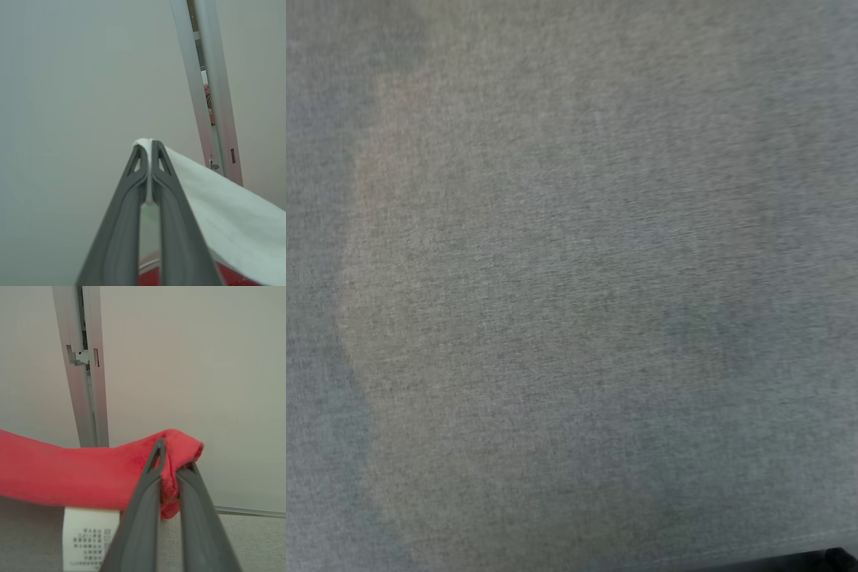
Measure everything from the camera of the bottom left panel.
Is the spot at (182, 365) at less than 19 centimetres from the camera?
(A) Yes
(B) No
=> B
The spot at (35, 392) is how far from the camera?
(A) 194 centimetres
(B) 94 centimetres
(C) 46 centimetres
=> C
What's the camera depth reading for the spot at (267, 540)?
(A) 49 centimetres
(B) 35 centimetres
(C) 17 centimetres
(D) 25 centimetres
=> D
